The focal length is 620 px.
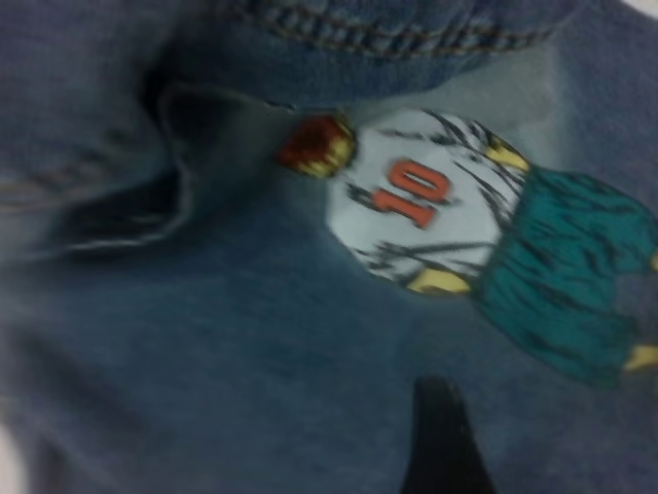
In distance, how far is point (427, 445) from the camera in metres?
0.098

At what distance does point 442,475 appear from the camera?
89mm

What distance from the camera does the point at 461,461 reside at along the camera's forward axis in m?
0.092
